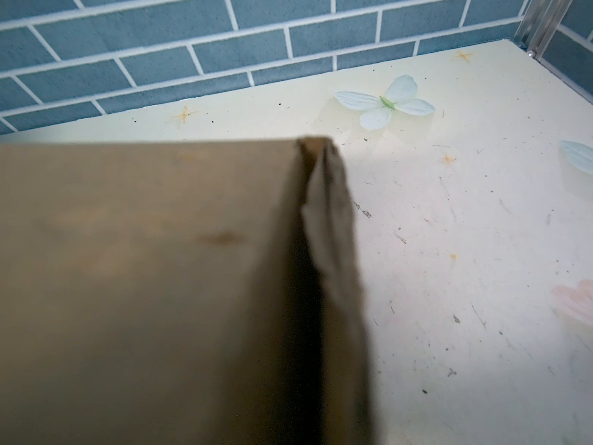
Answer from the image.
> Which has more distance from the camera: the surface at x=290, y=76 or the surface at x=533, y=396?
The farther one is the surface at x=290, y=76.
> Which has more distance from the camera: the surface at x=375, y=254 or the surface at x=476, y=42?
The farther one is the surface at x=476, y=42.
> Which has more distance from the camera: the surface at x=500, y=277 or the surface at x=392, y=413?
The farther one is the surface at x=500, y=277.
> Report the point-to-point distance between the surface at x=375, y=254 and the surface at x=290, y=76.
~307 millimetres
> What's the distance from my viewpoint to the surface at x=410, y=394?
Around 141 millimetres.
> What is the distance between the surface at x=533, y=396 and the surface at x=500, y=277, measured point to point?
About 71 millimetres apart.
